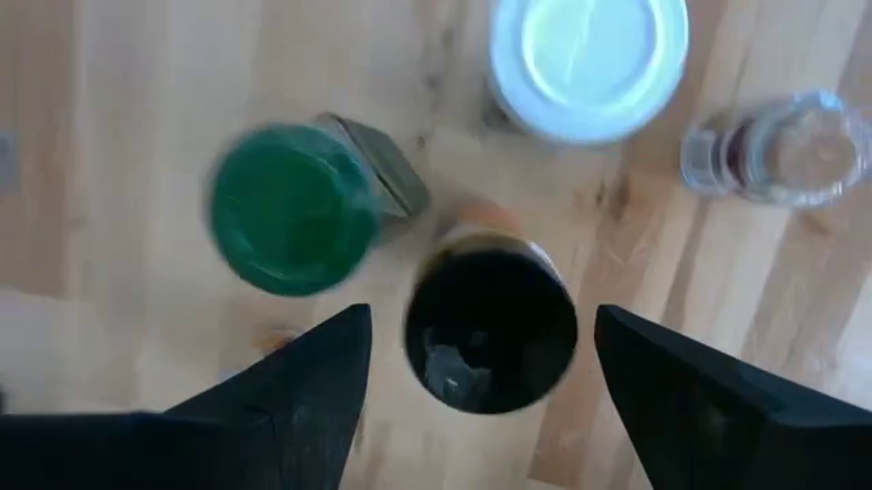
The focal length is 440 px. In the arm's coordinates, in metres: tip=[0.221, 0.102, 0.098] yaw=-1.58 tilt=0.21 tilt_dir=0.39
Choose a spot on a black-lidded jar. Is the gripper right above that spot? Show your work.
Black-lidded jar: pixel (491, 334)
Where the gripper would land: (486, 321)
Error right in the picture ≈ 0.001 m
Error up in the picture ≈ -0.002 m
Picture right, in the arm's axes = (cos(yaw), sin(yaw)) = (cos(-1.58), sin(-1.58)) = (-0.009, -1.000)
Picture up, in the arm's axes = (-sin(yaw), cos(yaw)) = (1.000, -0.009)
Move = error right * picture right + error up * picture up = 0.001 * (-0.009, -1.000) + (-0.002) * (1.000, -0.009) = (-0.002, -0.001) m
New position = tip + move = (0.221, 0.102) + (-0.002, -0.001) = (0.219, 0.101) m
Length of the move = sqrt((-0.002)^2 + (-0.001)^2) = 0.002 m
Lined up (within 0.02 m)? 0.002 < 0.02, so yes
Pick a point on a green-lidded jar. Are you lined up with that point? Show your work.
Green-lidded jar: pixel (293, 204)
Where the gripper would land: (486, 321)
Error right in the picture ≈ -0.048 m
Error up in the picture ≈ 0.029 m
Picture right, in the arm's axes = (cos(yaw), sin(yaw)) = (cos(-1.58), sin(-1.58)) = (-0.009, -1.000)
Picture up, in the arm's axes = (-sin(yaw), cos(yaw)) = (1.000, -0.009)
Move = error right * picture right + error up * picture up = -0.048 * (-0.009, -1.000) + 0.029 * (1.000, -0.009) = (0.029, 0.048) m
New position = tip + move = (0.221, 0.102) + (0.029, 0.048) = (0.250, 0.150) m
Length of the move = sqrt(0.029^2 + 0.048^2) = 0.056 m
Lined up (within 0.02 m)? 0.056 >= 0.02, so no
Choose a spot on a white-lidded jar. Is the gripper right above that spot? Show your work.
White-lidded jar: pixel (589, 61)
Where the gripper would land: (486, 321)
Error right in the picture ≈ 0.022 m
Error up in the picture ≈ 0.062 m
Picture right, in the arm's axes = (cos(yaw), sin(yaw)) = (cos(-1.58), sin(-1.58)) = (-0.009, -1.000)
Picture up, in the arm's axes = (-sin(yaw), cos(yaw)) = (1.000, -0.009)
Move = error right * picture right + error up * picture up = 0.022 * (-0.009, -1.000) + 0.062 * (1.000, -0.009) = (0.062, -0.023) m
New position = tip + move = (0.221, 0.102) + (0.062, -0.023) = (0.283, 0.079) m
Length of the move = sqrt(0.062^2 + (-0.023)^2) = 0.066 m
Lined up (within 0.02 m)? 0.066 >= 0.02, so no
